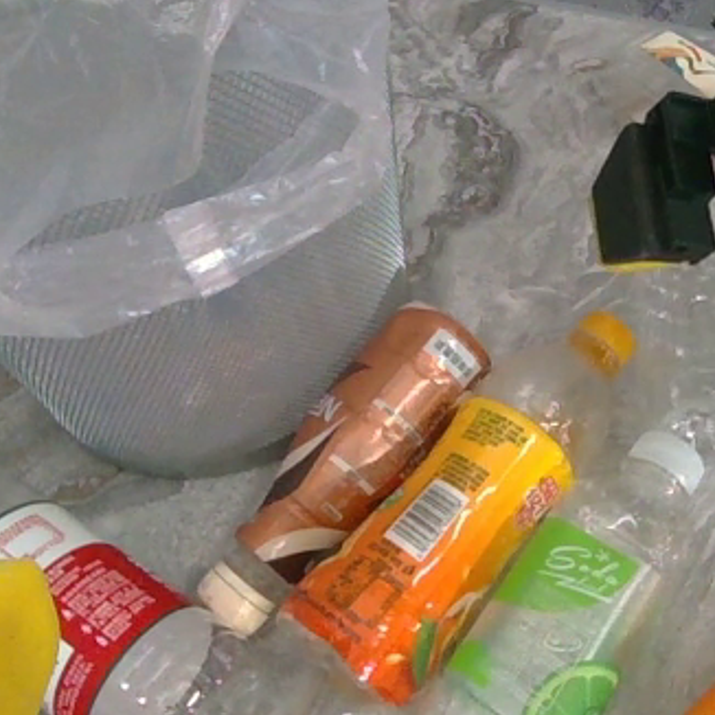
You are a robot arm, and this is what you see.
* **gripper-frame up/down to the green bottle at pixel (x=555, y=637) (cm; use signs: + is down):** 18
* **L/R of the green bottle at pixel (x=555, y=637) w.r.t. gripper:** right
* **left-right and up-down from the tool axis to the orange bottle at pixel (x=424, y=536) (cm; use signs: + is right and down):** -2, 16
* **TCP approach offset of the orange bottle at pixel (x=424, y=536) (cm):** 20
